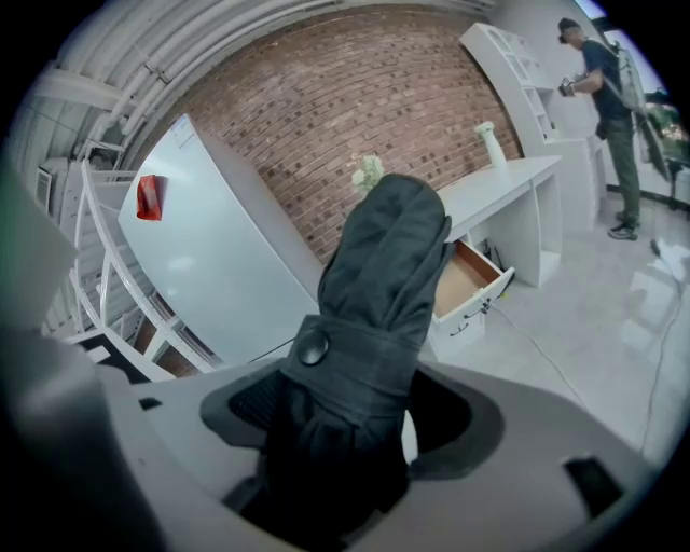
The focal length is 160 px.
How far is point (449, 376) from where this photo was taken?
0.07 meters

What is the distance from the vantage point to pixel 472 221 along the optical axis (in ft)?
1.70

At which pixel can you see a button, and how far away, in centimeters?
(314,347), 8.4 centimeters

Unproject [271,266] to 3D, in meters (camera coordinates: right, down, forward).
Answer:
(-0.219, -0.032, 0.451)

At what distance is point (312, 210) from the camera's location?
0.97 meters

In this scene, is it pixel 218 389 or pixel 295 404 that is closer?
pixel 218 389

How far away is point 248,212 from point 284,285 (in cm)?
23.6

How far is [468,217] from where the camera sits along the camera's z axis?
0.45 meters

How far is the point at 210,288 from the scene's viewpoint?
44.8 centimetres

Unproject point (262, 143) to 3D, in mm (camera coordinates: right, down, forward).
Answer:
(-518, -831, 776)

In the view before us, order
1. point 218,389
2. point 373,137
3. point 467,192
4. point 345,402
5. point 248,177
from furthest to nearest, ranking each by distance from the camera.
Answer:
1. point 373,137
2. point 467,192
3. point 248,177
4. point 345,402
5. point 218,389

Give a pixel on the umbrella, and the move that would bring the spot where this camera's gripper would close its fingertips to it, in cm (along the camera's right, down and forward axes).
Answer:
(377, 291), offset (2.5, -4.5, -1.7)

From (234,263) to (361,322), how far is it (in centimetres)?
49.0

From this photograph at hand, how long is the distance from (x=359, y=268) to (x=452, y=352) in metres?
1.00

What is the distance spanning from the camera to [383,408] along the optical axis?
7.1cm

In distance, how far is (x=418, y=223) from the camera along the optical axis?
0.09m

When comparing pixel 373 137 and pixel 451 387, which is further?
pixel 373 137

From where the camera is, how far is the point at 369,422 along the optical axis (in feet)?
0.22

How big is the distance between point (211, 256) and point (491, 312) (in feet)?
4.64
